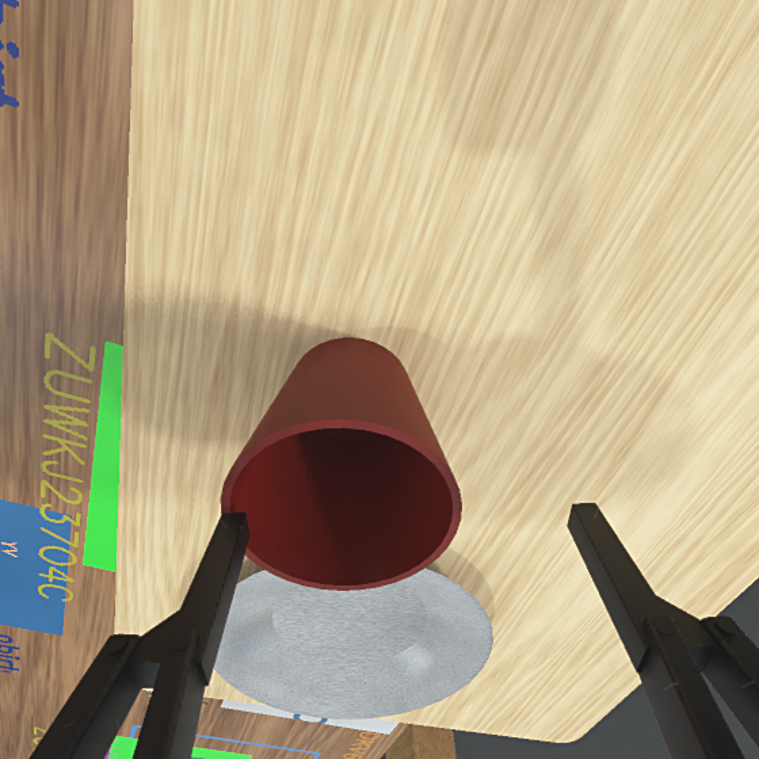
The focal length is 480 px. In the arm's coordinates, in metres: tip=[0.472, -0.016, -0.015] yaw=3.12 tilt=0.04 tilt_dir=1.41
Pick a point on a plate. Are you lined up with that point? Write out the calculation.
Plate: at (353, 645)
Spot straight below the gripper: (398, 395)
Gap right in the picture: about -0.029 m
Gap up in the picture: about -0.201 m
Picture right, in the arm's axes = (cos(yaw), sin(yaw)) = (cos(3.12), sin(3.12)) = (-1.000, 0.022)
Picture up, in the arm's axes = (-sin(yaw), cos(yaw)) = (-0.022, -1.000)
Move = gap right * picture right + gap up * picture up = -0.029 * (-1.000, 0.022) + (-0.201) * (-0.022, -1.000) = (0.033, 0.200) m
Target = tip + move = (0.472, -0.016) + (0.033, 0.200) = (0.505, 0.184) m
Length of the move = sqrt(0.033^2 + 0.200^2) = 0.203 m
Lined up (within 0.02 m)? 0.203 >= 0.02, so no
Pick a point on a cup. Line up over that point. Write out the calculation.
Cup: at (344, 477)
Spot straight below the gripper: (398, 395)
Gap right in the picture: about -0.024 m
Gap up in the picture: about -0.028 m
Picture right, in the arm's axes = (cos(yaw), sin(yaw)) = (cos(3.12), sin(3.12)) = (-1.000, 0.022)
Picture up, in the arm's axes = (-sin(yaw), cos(yaw)) = (-0.022, -1.000)
Move = gap right * picture right + gap up * picture up = -0.024 * (-1.000, 0.022) + (-0.028) * (-0.022, -1.000) = (0.025, 0.027) m
Target = tip + move = (0.472, -0.016) + (0.025, 0.027) = (0.497, 0.011) m
Length of the move = sqrt(0.025^2 + 0.027^2) = 0.037 m
Already lined up (within 0.02 m)? 0.037 >= 0.02, so no
